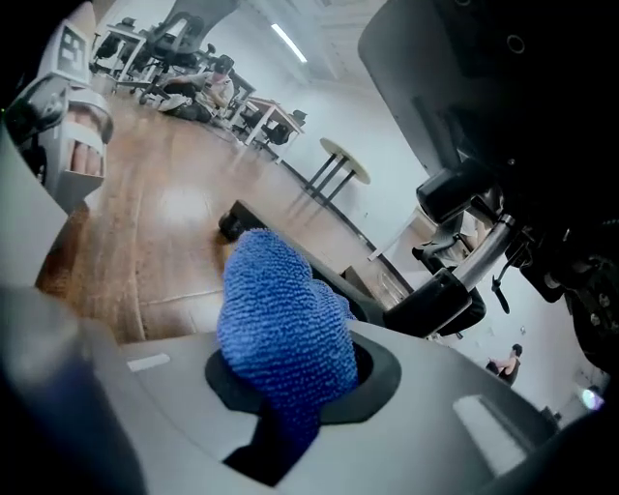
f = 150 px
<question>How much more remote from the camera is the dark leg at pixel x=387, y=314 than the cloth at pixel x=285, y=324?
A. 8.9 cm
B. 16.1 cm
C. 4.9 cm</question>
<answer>A</answer>
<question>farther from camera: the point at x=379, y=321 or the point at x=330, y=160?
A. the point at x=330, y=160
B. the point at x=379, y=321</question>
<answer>A</answer>
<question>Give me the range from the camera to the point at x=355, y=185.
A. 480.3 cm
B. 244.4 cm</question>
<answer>B</answer>
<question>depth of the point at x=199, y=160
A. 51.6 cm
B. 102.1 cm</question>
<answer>A</answer>
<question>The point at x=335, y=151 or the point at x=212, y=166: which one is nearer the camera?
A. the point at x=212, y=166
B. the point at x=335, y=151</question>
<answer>A</answer>
